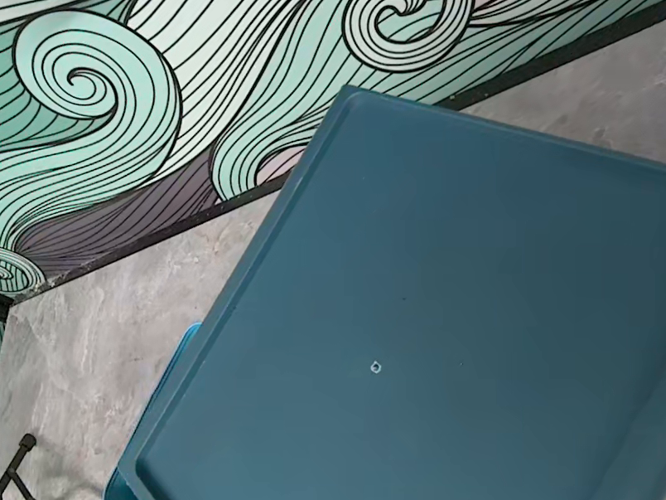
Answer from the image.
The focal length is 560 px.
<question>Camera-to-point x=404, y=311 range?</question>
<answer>208 millimetres</answer>
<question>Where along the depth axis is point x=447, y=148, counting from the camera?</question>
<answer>229 millimetres</answer>
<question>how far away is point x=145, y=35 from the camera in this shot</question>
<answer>502 millimetres</answer>
